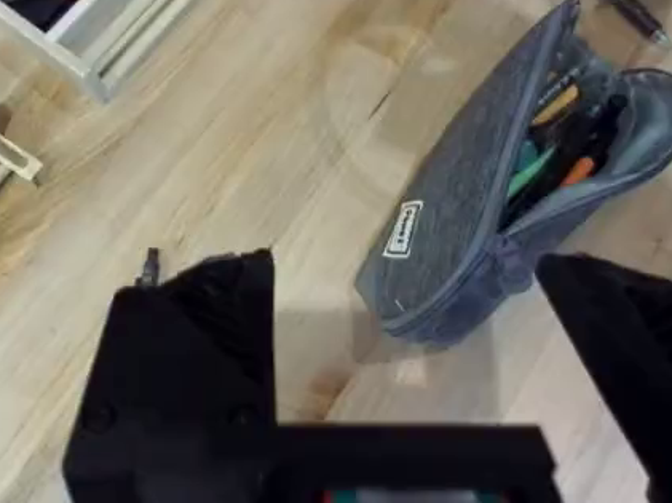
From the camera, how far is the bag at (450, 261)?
0.307 metres.
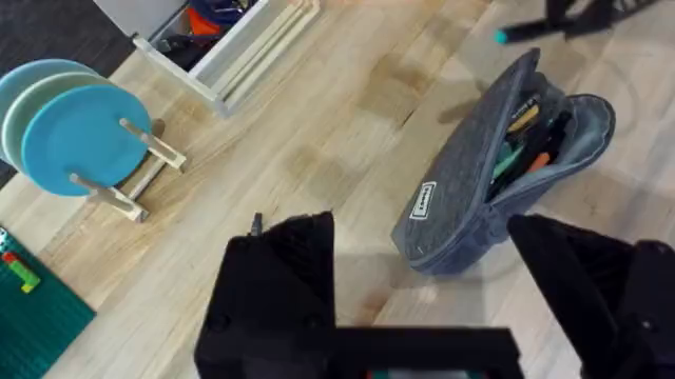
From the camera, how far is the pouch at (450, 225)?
0.308 metres.
